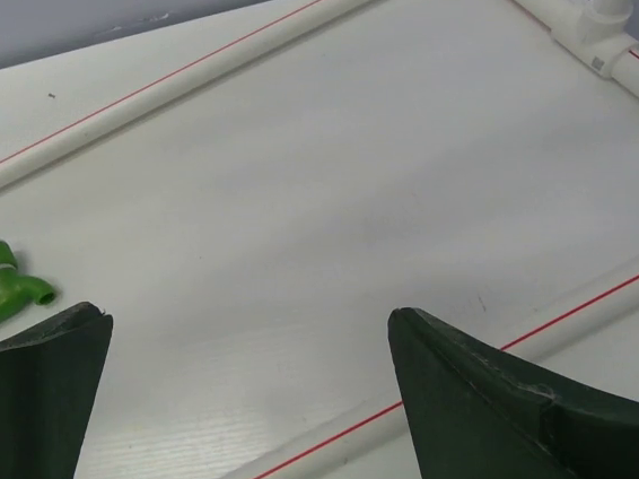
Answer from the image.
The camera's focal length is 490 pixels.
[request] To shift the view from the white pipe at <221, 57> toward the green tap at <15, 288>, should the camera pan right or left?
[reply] Left
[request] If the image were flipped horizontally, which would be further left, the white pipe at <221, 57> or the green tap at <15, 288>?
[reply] The white pipe
